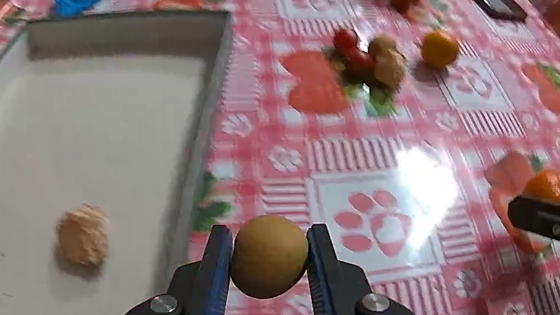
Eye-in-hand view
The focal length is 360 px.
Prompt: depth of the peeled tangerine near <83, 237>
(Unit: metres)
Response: roughly 0.154 m

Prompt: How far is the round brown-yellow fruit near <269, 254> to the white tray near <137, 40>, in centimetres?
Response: roughly 23.9 cm

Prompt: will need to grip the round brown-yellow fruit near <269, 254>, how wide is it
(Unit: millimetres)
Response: roughly 22 mm

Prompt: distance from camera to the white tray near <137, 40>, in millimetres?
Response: roughly 276 mm

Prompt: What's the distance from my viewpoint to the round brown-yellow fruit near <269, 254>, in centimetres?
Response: roughly 10.0 cm

